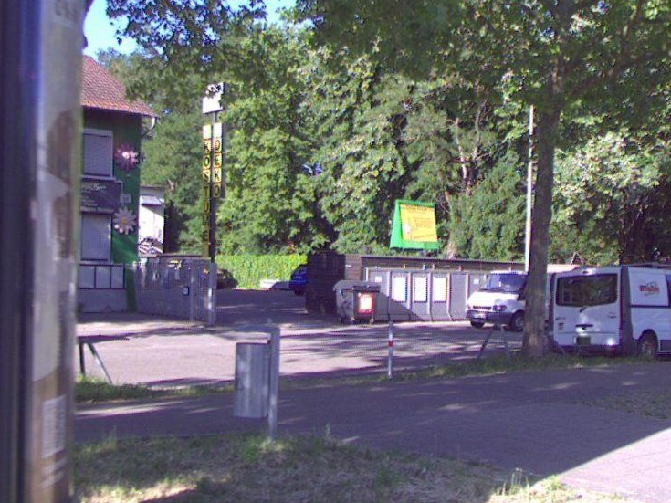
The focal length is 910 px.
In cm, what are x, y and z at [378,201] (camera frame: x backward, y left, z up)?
(-4865, -227, 253)

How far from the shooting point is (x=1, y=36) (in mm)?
2959

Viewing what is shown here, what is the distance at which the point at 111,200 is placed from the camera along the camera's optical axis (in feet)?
101

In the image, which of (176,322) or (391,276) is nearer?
(176,322)

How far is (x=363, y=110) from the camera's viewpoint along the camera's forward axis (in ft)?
155

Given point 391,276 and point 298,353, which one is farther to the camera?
point 391,276

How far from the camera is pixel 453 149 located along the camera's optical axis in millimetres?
43334

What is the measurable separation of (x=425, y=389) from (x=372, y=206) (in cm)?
3729

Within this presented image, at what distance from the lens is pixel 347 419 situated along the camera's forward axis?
8.89m

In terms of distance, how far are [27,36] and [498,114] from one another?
151 ft

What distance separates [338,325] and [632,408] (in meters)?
18.6

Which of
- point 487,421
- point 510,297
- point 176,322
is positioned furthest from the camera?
point 510,297

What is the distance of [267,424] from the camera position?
8.58 metres

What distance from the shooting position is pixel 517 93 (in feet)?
51.7

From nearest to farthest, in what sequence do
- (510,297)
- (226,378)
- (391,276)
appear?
(226,378) → (510,297) → (391,276)

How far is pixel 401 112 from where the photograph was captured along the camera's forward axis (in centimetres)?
4927

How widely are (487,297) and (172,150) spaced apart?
32.4 metres

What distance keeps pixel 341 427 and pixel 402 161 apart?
37.8 metres

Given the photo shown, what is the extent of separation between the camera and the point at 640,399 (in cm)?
1098

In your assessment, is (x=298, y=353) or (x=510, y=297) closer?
(x=298, y=353)

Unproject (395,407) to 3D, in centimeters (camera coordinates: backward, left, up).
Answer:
(-981, -65, -163)

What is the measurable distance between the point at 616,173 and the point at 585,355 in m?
21.5

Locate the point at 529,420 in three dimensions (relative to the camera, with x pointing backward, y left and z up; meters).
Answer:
(-9.10, -1.91, -1.62)
